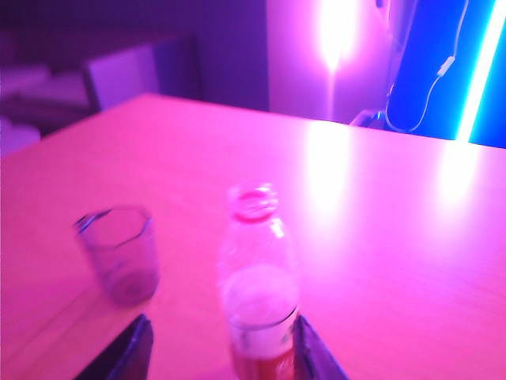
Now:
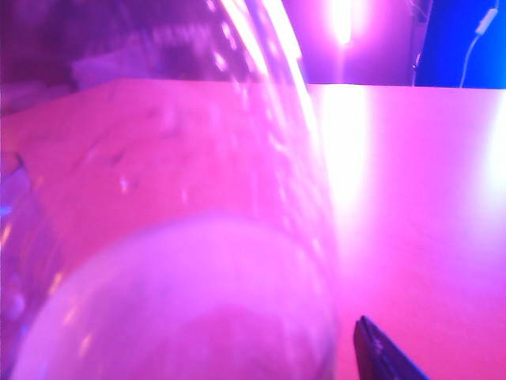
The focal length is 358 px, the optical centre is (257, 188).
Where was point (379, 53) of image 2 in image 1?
[361, 78]
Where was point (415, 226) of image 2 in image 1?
[356, 249]
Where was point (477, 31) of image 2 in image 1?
[439, 73]
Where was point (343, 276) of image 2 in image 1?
[313, 278]
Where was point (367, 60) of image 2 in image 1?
[351, 84]
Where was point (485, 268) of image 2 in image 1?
[387, 275]
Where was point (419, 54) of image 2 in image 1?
[393, 85]
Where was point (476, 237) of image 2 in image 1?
[387, 257]
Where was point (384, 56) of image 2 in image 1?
[365, 81]
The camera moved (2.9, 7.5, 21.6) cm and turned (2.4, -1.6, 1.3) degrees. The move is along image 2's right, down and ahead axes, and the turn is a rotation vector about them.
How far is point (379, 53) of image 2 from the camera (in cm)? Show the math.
Match in image 1: (361, 78)
Lens distortion: small
Without the rotation = (361, 78) rotated by (-2.4, 1.6, -1.3) degrees = (368, 91)
Shift in y = 91 - 53 = 38 px
Pixels from centre = 91 - 188 = -97 px
Depth = (focal length · move down - pixels from centre · move ahead) / shift = (358 · 7.5 - (-97) · 21.6) / 38 = (2685 - (-2095.2)) / 38 = 4780.2 / 38 = 125.8 cm
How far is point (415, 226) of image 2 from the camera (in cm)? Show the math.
Match in image 1: (356, 249)
Lens distortion: small
Without the rotation = (356, 249) rotated by (-2.4, 1.6, -1.3) degrees = (369, 263)
Shift in x = 369 - 415 = -46 px
Pixels from centre = 369 - 257 = 112 px
Depth = (focal length · move right - pixels from centre · move ahead) / shift = (358 · 2.9 - 112 · 21.6) / (-46) = (1038.2 - 2419.2) / (-46) = -1381 / (-46) = 30.0 cm
